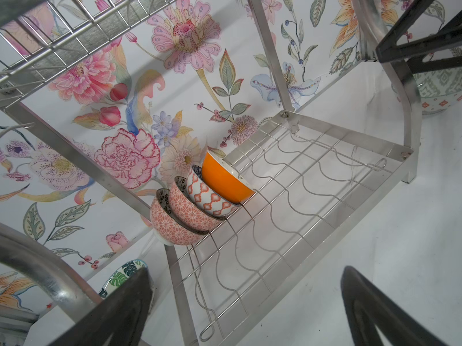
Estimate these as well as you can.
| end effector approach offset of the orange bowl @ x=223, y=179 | 20 centimeters |
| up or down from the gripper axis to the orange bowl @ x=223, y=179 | down |
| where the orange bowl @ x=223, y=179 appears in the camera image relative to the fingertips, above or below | above |
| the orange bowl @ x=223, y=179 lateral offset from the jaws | 4 centimeters to the left |
